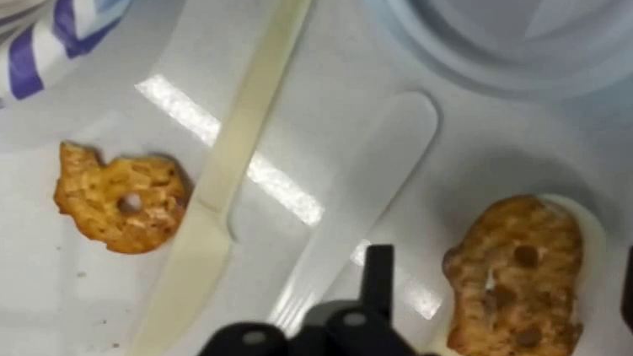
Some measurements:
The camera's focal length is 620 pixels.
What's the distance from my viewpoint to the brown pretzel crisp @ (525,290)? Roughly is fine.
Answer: 18 centimetres or so.
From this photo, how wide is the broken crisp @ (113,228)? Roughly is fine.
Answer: About 4 centimetres.
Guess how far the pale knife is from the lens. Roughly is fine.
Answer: Somewhere near 19 centimetres.
